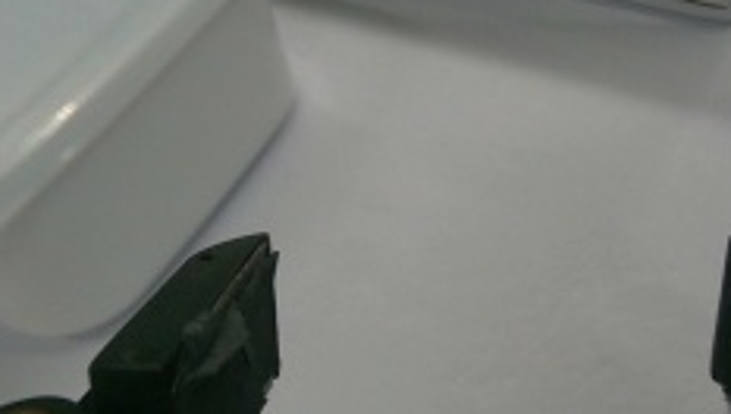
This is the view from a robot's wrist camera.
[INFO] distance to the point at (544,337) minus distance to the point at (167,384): 99 mm
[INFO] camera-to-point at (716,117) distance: 197 mm
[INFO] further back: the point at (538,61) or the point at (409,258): the point at (538,61)
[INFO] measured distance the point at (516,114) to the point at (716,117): 61 mm
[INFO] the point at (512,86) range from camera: 222 mm
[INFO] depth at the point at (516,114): 215 mm
